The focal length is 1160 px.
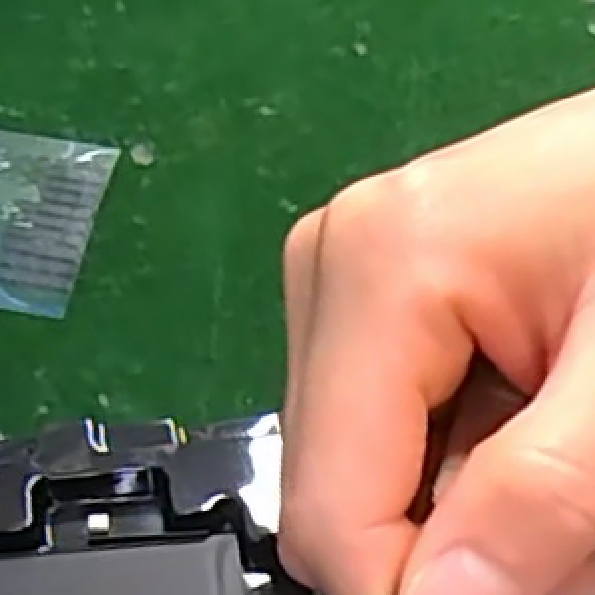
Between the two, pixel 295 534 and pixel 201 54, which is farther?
pixel 201 54

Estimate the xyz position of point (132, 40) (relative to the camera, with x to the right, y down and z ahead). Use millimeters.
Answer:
(-49, -75, 347)

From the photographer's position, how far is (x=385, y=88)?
342mm

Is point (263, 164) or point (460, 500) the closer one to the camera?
point (460, 500)

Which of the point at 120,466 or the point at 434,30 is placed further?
the point at 434,30

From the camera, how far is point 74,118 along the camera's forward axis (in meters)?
0.33

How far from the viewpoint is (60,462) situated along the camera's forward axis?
0.25 m

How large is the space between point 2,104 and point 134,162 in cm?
4.4

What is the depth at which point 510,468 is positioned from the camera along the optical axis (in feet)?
0.53

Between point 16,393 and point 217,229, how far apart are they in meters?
0.07

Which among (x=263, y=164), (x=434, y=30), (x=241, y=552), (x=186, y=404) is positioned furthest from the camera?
(x=434, y=30)

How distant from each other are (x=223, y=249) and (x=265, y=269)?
0.01 metres

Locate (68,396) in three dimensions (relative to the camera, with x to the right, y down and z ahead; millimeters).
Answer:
(-54, 23, 270)

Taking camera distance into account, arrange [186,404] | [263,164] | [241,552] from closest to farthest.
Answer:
[241,552]
[186,404]
[263,164]

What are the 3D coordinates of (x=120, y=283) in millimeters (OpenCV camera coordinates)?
(-45, -4, 291)

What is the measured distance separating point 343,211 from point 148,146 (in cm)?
15.7

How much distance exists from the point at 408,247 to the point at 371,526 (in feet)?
0.13

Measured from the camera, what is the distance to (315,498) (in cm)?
16.7

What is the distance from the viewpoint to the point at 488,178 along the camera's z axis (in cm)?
17.7

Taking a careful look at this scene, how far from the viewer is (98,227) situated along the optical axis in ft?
0.98

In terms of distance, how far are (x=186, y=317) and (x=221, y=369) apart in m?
0.02

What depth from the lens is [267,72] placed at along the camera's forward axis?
1.122 feet

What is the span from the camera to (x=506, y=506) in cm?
15.9
